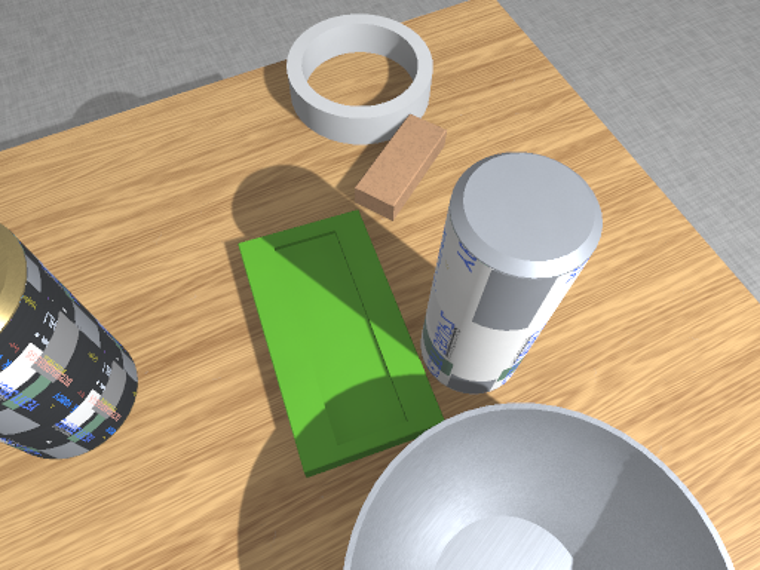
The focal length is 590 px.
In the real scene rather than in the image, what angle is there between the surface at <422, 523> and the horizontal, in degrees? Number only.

44

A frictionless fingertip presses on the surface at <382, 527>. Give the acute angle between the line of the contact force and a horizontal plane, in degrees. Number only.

29

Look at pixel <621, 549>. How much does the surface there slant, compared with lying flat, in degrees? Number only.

44

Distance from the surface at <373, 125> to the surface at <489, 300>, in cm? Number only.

19.5

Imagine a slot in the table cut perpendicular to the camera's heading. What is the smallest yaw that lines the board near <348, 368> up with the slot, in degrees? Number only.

70

